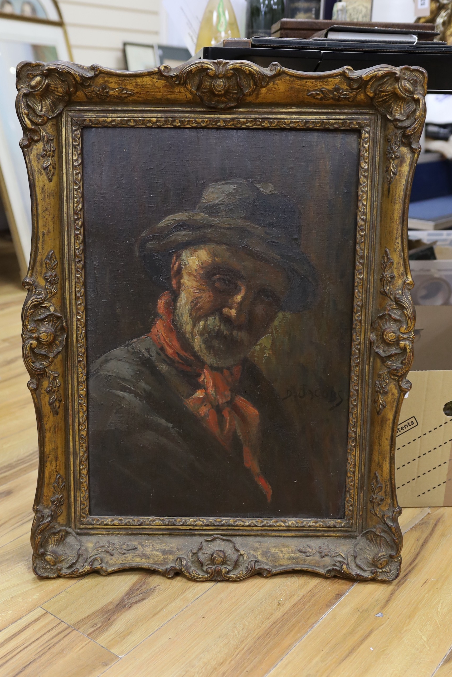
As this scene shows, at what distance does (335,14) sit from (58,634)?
1.34m

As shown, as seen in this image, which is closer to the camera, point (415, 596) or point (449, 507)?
point (415, 596)

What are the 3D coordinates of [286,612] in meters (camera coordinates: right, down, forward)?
(0.10, 0.46, 0.98)

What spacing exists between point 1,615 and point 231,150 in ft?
2.85

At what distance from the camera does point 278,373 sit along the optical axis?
103cm

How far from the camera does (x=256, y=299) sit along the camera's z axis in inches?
39.5

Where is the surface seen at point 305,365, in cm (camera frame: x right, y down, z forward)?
(14, 5, 102)

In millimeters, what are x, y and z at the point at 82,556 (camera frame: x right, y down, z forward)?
(-258, 393, 1042)

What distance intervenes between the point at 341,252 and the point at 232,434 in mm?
373

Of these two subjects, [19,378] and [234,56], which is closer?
[234,56]

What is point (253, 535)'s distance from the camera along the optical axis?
1.07 m

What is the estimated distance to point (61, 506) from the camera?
103cm

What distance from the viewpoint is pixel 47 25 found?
297 cm

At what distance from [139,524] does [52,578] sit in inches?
7.2

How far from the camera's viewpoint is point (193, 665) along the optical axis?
88 centimetres

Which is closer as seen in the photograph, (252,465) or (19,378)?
(252,465)

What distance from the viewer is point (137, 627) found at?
948mm

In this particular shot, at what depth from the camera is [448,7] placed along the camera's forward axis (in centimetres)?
156

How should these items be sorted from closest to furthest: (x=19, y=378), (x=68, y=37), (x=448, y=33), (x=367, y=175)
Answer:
(x=367, y=175), (x=448, y=33), (x=19, y=378), (x=68, y=37)

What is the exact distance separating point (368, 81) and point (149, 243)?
43cm

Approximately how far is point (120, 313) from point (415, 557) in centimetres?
73

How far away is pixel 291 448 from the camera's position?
105cm

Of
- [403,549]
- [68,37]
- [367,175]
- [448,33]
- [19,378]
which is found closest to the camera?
[367,175]
